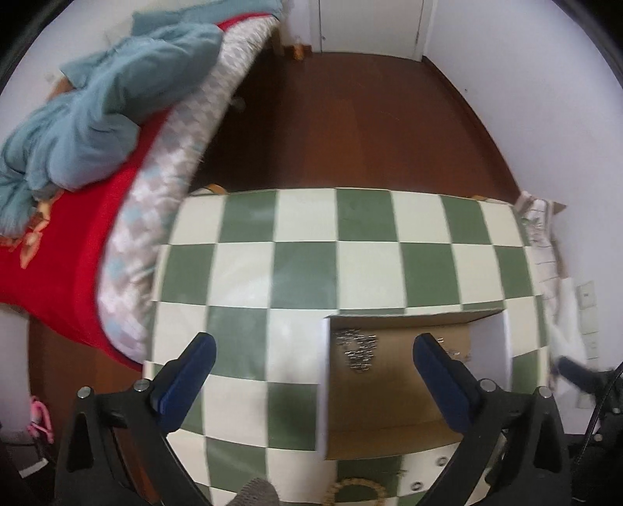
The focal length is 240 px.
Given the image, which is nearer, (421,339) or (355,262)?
(421,339)

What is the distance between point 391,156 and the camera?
0.91 meters

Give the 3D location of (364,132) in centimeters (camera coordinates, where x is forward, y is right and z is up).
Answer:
(96.8, 23.6, 60.9)

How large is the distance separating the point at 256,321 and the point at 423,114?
1.37m

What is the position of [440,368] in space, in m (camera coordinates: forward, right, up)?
(0.079, 0.051, -0.042)

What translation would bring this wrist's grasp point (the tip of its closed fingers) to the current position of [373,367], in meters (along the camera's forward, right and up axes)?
(0.097, 0.063, -0.072)

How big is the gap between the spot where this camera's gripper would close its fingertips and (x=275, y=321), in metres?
0.13

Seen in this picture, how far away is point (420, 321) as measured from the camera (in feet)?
0.66

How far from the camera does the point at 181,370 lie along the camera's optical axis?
7.4 cm

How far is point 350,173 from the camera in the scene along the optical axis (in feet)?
2.88

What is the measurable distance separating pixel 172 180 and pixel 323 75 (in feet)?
4.66

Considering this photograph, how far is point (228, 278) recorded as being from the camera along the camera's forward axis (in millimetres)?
269

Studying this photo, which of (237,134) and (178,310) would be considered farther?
(237,134)

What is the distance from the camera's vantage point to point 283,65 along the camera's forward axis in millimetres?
1291

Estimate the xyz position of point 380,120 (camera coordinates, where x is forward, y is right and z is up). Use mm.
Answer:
(1006, 333, 722)

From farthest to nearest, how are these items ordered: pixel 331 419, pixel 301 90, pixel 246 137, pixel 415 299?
pixel 301 90 > pixel 246 137 > pixel 415 299 > pixel 331 419

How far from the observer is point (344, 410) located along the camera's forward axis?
0.21 metres

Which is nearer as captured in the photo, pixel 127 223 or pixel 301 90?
pixel 127 223

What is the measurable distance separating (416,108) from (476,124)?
374mm

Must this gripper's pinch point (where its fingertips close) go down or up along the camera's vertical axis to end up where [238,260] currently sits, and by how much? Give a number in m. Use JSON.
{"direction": "up", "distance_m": 0.039}

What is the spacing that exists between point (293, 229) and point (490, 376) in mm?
282

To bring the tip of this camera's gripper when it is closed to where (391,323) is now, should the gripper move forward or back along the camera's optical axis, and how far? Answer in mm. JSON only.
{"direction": "forward", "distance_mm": 75}

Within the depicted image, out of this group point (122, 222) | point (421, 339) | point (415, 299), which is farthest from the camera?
point (122, 222)

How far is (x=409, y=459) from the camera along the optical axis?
18.5cm

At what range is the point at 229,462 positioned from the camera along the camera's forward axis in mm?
190

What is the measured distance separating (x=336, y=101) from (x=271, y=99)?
36.4cm

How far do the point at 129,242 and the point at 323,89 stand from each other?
1344mm
